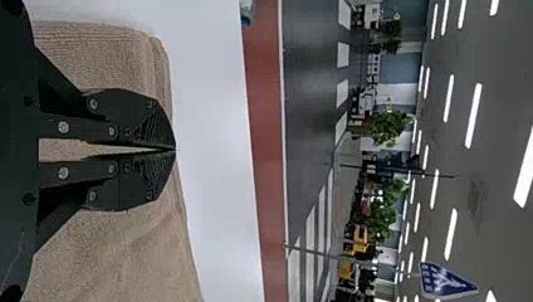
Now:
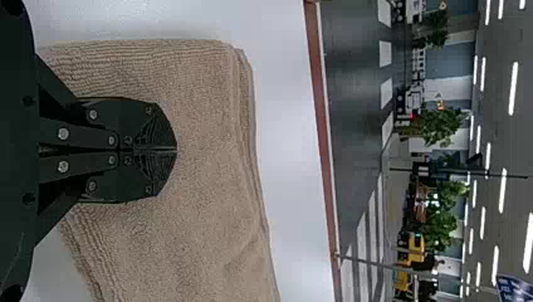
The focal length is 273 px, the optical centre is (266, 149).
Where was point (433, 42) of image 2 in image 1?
[387, 49]
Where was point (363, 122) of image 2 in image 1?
[319, 120]
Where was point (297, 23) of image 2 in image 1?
[232, 20]
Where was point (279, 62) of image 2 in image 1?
[210, 56]
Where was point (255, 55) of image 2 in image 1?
[182, 48]
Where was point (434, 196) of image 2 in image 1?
[379, 192]
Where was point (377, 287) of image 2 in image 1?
[323, 276]
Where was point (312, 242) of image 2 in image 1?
[240, 228]
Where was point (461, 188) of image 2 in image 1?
[403, 185]
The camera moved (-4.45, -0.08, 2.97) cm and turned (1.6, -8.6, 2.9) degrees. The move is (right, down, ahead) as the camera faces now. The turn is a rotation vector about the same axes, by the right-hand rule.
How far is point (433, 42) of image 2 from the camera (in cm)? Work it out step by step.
In image 1: (387, 49)
Lens distortion: small
With the camera's turn undone = (387, 49) rotated by (-1.6, 8.6, -2.9) degrees = (433, 42)
Shift in x = 433 - 433 = 0 px, too small to triangulate
Depth by eye ≈ 1132.3 cm
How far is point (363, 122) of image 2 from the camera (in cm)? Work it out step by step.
In image 1: (319, 120)
Lens distortion: small
With the camera's turn undone = (319, 120) rotated by (-1.6, 8.6, -2.9) degrees = (361, 123)
Shift in x = 361 - 363 = -2 px, too small to triangulate
Depth by eye ≈ 458.4 cm
